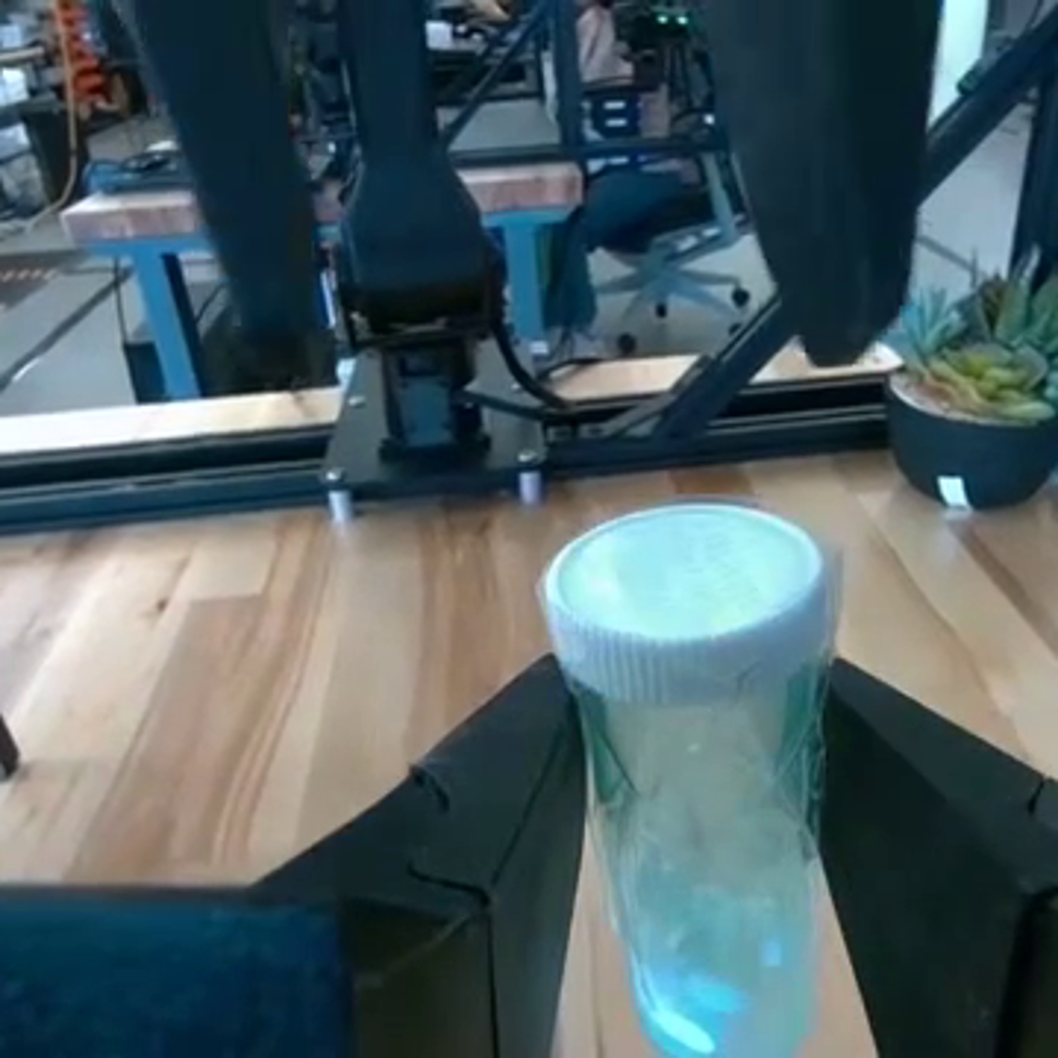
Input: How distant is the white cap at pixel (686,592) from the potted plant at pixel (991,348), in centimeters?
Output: 44.2
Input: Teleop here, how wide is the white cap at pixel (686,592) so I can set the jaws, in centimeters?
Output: 2.9
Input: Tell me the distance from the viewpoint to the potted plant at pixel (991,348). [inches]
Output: 19.1
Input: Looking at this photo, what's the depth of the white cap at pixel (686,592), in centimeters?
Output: 9.4
